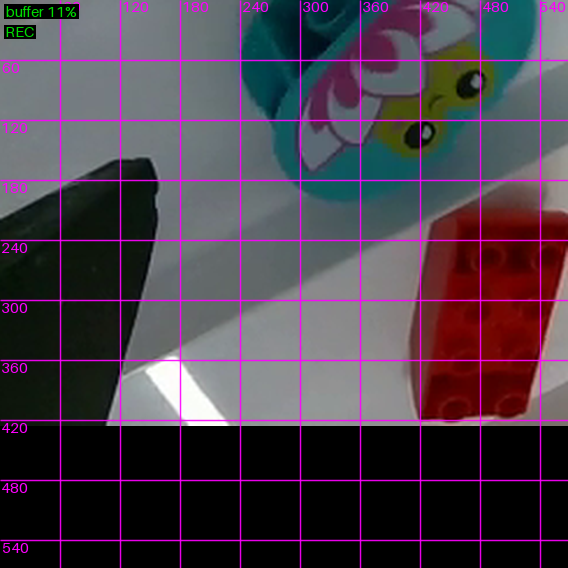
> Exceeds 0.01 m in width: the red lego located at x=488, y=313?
Yes.
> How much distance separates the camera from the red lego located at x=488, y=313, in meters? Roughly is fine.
From the lens, the red lego located at x=488, y=313 is about 0.23 m away.
